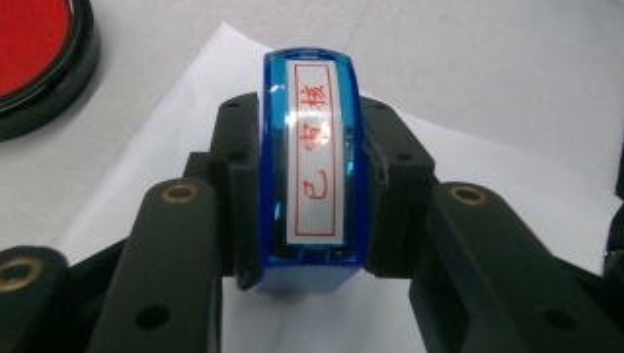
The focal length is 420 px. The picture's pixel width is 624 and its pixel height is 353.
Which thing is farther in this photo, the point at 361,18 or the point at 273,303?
the point at 361,18

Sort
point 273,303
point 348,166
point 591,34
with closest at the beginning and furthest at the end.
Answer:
point 348,166, point 273,303, point 591,34

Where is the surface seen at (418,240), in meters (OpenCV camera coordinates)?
(0.021, 0.013, 0.087)

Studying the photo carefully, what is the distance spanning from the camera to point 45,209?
115 millimetres

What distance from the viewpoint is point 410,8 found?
0.170 metres

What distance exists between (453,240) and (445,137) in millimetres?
88

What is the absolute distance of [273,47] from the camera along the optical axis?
151 millimetres

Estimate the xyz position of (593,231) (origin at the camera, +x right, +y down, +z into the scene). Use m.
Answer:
(0.093, 0.018, 0.149)

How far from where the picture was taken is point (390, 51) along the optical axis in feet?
0.527

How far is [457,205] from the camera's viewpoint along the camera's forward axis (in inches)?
3.01

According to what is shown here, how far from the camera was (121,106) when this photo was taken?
0.430 feet

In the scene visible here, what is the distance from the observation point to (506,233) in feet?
0.230

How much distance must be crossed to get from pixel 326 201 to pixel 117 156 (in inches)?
2.83

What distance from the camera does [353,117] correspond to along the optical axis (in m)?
0.095

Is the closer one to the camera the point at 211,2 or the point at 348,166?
the point at 348,166

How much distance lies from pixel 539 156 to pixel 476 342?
0.115 m

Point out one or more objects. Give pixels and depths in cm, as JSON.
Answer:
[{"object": "blue stamp", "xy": [311, 168], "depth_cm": 9.2}]

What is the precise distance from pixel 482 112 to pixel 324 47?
6.2 centimetres
